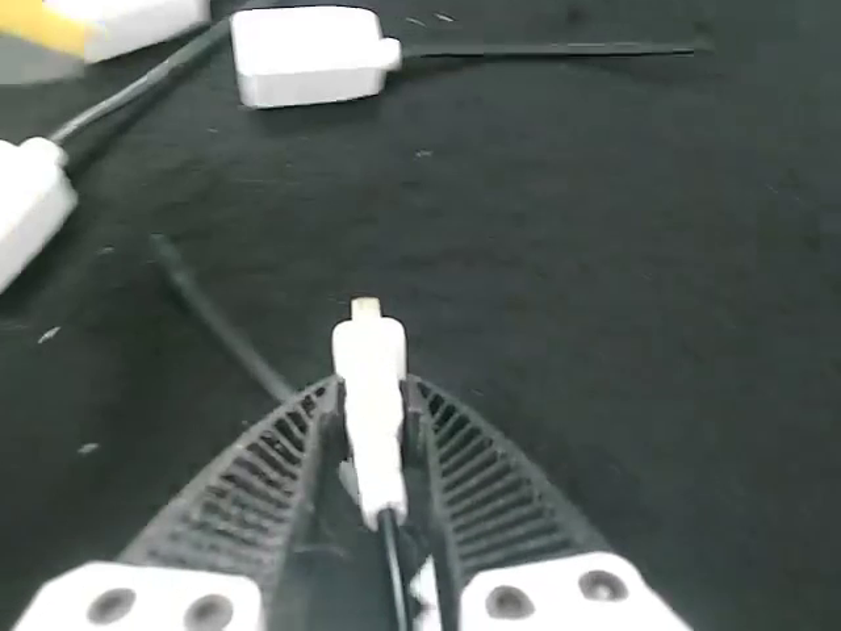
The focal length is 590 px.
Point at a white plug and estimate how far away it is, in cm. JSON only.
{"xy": [302, 55], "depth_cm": 20.7}
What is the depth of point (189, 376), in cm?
18.2
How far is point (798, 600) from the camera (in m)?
0.17
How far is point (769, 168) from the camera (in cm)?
22.8
